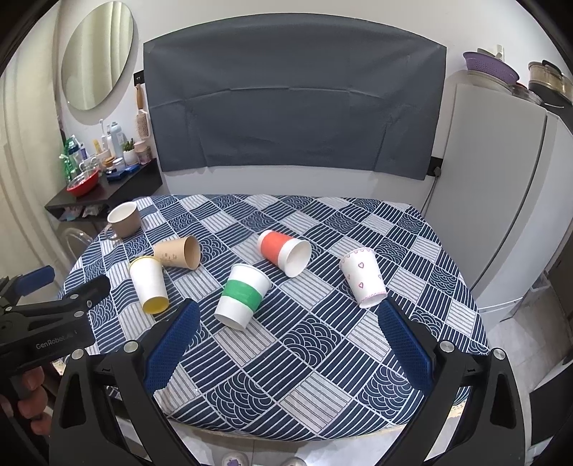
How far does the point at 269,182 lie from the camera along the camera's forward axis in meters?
0.88

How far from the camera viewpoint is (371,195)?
875 millimetres

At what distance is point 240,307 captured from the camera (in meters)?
0.31

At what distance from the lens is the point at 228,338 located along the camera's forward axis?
1.037 feet

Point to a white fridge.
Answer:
[501, 200]

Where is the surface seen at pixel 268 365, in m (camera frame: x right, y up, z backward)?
(-0.025, -0.186, -0.285)

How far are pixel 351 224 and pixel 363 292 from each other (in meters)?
0.25

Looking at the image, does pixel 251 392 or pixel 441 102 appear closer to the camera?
pixel 251 392

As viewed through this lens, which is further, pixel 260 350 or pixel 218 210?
pixel 218 210

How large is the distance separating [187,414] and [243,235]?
1.293 ft

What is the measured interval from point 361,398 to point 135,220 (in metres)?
0.64

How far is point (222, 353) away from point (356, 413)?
21.7 centimetres

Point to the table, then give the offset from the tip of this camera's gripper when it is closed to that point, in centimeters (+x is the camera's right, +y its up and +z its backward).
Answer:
(322, 422), offset (4.8, -20.9, -8.4)

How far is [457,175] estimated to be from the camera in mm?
640

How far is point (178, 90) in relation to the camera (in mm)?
623

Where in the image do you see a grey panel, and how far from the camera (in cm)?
(294, 107), 67.0 cm

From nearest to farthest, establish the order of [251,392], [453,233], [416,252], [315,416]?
[315,416] < [251,392] < [416,252] < [453,233]

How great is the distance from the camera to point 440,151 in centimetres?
70.5

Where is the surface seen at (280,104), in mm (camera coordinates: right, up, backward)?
(-17, 467, -666)

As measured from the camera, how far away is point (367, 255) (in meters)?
0.37
